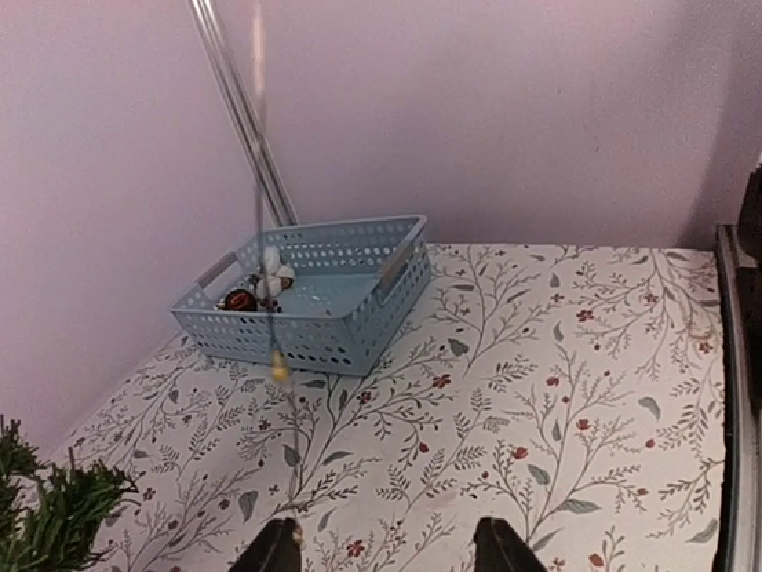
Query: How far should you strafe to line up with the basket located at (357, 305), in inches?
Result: 1 inch to the left.
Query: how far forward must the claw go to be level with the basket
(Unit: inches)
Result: 13 inches.
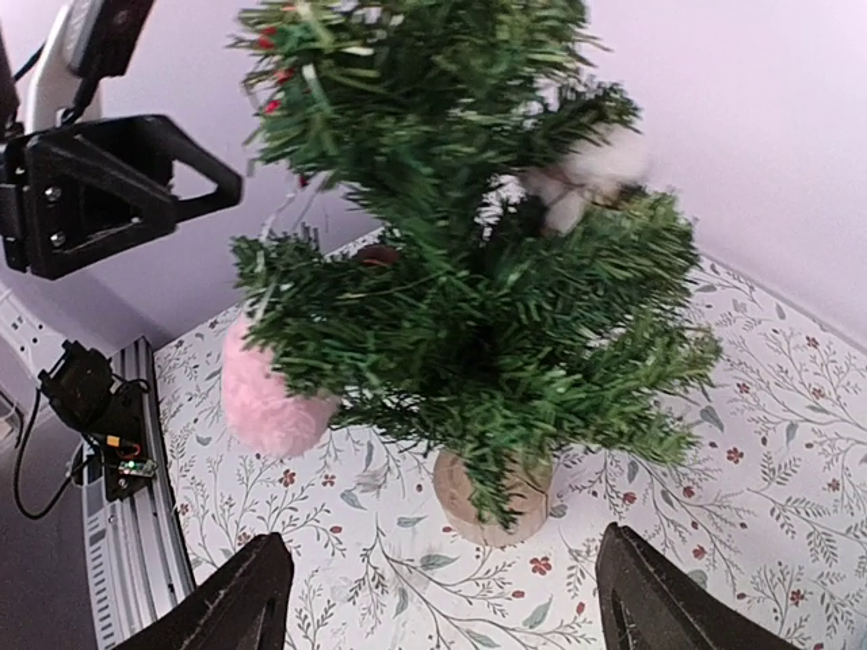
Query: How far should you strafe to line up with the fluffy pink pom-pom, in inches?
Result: 2 inches to the left.
